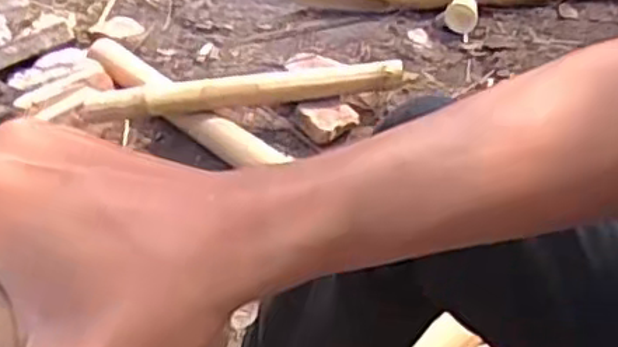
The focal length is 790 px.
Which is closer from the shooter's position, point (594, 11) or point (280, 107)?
point (280, 107)

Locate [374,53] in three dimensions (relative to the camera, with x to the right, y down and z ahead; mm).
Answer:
(140, -255, 1663)

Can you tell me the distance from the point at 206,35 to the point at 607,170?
1461 mm

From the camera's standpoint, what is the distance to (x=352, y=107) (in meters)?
1.421

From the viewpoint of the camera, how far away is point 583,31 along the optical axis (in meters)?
1.706

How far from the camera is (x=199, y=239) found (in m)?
0.273

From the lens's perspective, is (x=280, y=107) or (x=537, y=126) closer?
(x=537, y=126)

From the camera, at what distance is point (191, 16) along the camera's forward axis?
1813 mm

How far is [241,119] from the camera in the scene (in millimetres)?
1488

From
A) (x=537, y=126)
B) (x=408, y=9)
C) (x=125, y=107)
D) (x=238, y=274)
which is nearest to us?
(x=238, y=274)

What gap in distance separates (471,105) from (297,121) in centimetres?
108.8

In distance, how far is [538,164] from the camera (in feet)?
1.057

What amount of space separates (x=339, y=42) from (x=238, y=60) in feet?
0.703

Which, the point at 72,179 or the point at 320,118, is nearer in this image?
the point at 72,179

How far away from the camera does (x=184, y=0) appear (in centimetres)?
185.6

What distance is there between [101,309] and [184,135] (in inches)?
47.93

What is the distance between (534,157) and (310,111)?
3.609ft

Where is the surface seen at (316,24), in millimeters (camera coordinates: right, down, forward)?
(16, -329, 1732)

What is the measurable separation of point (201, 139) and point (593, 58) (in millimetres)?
1125

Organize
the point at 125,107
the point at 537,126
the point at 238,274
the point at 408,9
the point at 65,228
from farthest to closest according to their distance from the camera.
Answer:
1. the point at 408,9
2. the point at 125,107
3. the point at 537,126
4. the point at 238,274
5. the point at 65,228

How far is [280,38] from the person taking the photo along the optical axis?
1690 millimetres

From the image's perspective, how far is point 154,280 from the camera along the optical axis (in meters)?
0.265

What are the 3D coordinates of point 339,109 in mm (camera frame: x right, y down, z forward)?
(56, -114, 1411)
